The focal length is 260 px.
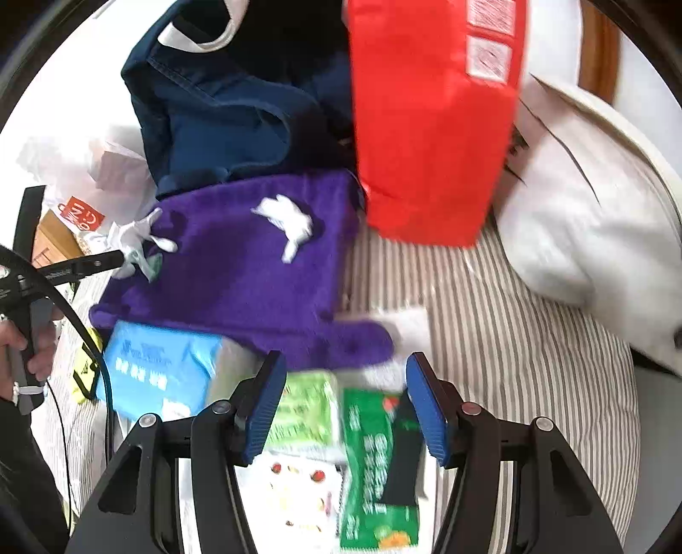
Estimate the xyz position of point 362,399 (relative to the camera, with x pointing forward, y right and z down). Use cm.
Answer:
(17.5, 1.1, 7.8)

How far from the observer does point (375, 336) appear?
189 millimetres

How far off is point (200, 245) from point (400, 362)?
277 mm

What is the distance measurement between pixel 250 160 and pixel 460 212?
283mm

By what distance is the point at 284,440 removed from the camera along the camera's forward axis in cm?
15.3

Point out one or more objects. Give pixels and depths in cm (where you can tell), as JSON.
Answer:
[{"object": "blue tissue pack", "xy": [158, 371], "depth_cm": 15.2}, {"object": "glove", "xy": [137, 243], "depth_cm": 26.8}, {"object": "purple cloth", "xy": [239, 264], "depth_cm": 27.0}, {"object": "scrap", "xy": [290, 222], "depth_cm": 26.5}, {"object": "cream pillow", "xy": [576, 222]}]

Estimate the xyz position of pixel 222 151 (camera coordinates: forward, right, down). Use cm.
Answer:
(32.1, -18.5, -20.6)

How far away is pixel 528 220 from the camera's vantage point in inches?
7.17

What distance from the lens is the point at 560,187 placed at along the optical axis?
5.58 inches

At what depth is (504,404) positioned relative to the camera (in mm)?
162

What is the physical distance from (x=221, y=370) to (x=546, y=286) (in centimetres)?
27.7

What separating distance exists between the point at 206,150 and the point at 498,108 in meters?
0.387

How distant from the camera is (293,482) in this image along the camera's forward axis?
153 millimetres

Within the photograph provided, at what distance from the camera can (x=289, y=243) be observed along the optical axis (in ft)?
0.861

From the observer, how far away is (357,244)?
0.264 meters

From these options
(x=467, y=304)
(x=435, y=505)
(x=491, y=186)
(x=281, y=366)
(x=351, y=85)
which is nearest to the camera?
(x=281, y=366)

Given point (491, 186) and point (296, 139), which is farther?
point (296, 139)

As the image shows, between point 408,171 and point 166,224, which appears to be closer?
point 408,171
